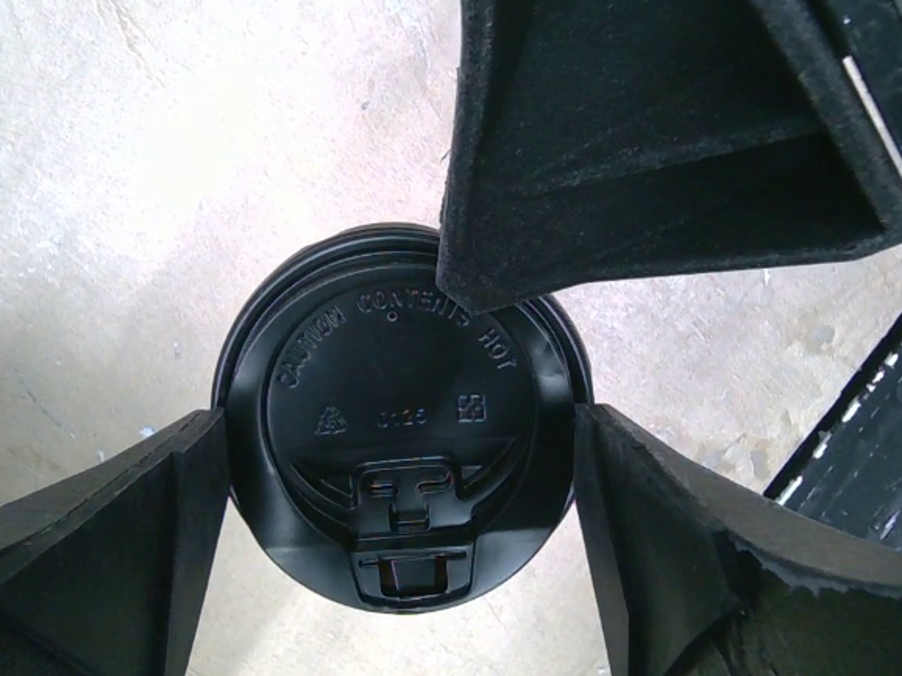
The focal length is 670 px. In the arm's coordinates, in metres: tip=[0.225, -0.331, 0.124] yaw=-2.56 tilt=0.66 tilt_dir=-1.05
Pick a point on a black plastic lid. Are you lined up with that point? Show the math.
Black plastic lid: pixel (395, 398)
Spot straight below the gripper: (405, 420)
Error right in the picture ≈ -0.003 m
Error up in the picture ≈ 0.005 m
Picture right, in the arm's axes = (cos(yaw), sin(yaw)) = (cos(-2.56), sin(-2.56)) = (-0.836, -0.549)
Picture up, in the arm's axes = (-sin(yaw), cos(yaw)) = (0.549, -0.836)
Move = error right × picture right + error up × picture up = -0.003 × (-0.836, -0.549) + 0.005 × (0.549, -0.836) = (0.005, -0.003) m
Goal = tip + move = (0.225, -0.331) + (0.005, -0.003) = (0.230, -0.334) m
Distance to move = √(0.005² + (-0.003)²) = 0.006 m
Lined up (within 0.02 m)? 0.006 < 0.02, so yes
